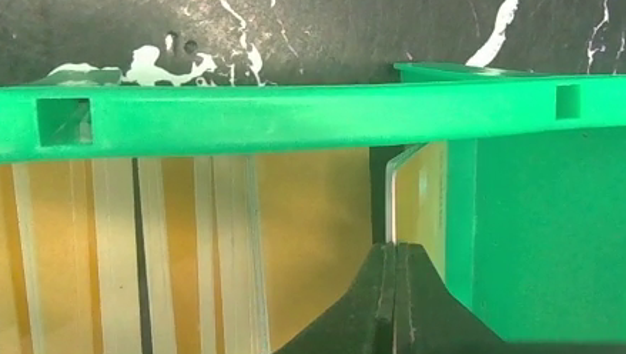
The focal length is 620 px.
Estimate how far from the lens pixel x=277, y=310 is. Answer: About 18.8 centimetres.
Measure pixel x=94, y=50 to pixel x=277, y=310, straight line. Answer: About 8.7 centimetres.
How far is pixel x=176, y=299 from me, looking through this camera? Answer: About 18.0 centimetres.
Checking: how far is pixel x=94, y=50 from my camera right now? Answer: About 16.7 centimetres.
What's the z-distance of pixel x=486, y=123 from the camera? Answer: About 10.9 centimetres.
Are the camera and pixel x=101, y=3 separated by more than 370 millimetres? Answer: No.
